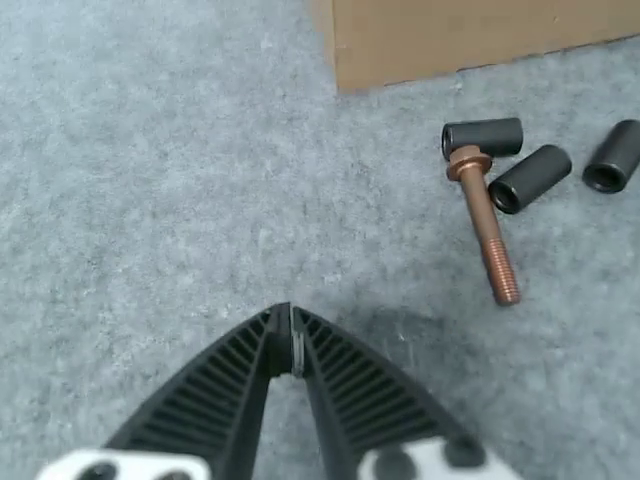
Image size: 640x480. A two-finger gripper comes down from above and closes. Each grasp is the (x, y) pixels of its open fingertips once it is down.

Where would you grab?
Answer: [[422, 121], [556, 226]]

